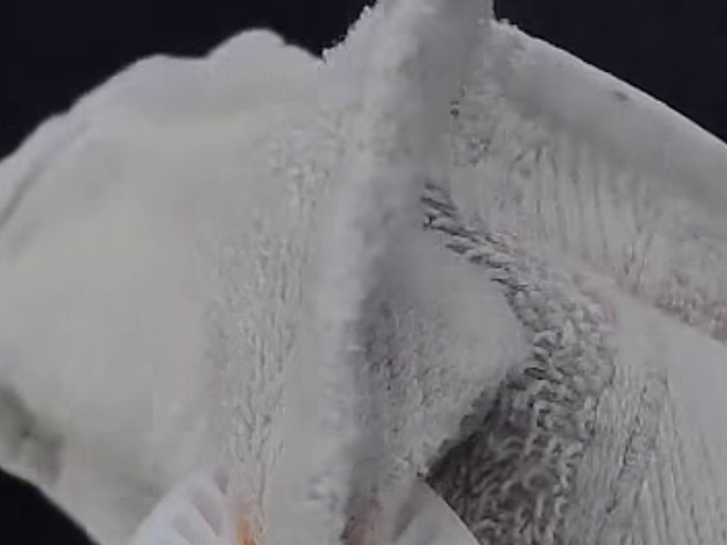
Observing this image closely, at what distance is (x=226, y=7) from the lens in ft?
0.91

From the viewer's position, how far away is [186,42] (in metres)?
0.27

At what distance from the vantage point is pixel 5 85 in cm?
28.9

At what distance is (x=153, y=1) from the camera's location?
284 mm

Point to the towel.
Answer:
(143, 287)

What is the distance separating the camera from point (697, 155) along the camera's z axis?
19.8 cm

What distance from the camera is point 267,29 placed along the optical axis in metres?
0.27

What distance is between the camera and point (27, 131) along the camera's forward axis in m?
0.28

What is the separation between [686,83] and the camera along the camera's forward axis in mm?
230

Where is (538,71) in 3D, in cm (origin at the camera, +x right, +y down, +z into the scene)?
(3.1, -3.6, 19.9)
